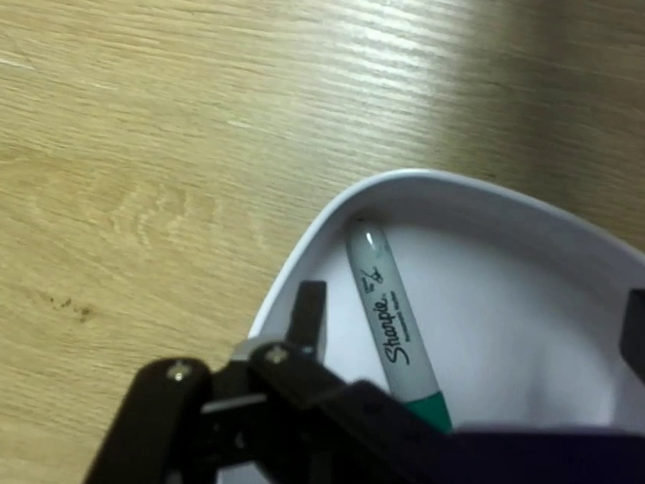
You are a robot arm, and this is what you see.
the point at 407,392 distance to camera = 26 centimetres
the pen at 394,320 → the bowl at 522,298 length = 7 centimetres
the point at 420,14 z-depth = 28 centimetres
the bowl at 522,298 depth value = 27 centimetres
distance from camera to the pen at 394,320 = 26 centimetres
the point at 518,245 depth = 26 centimetres
